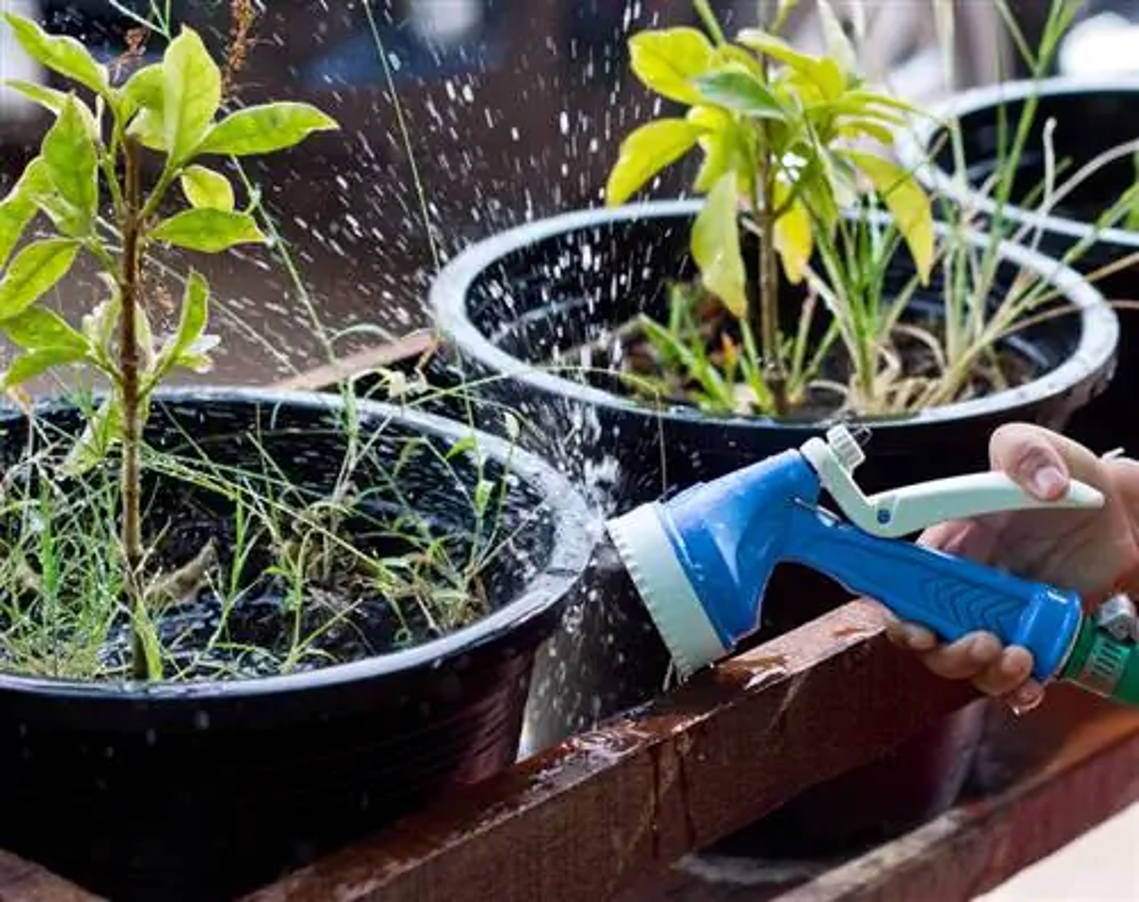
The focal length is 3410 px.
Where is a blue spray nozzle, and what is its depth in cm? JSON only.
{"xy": [864, 556], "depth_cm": 135.0}
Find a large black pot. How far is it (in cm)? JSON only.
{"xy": [691, 447], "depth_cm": 155.6}
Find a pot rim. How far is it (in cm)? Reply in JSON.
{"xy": [586, 219], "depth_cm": 177.2}
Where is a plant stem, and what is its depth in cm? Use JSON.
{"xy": [133, 392], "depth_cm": 132.2}
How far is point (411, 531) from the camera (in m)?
1.483
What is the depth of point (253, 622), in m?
1.441
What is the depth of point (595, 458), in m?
1.573
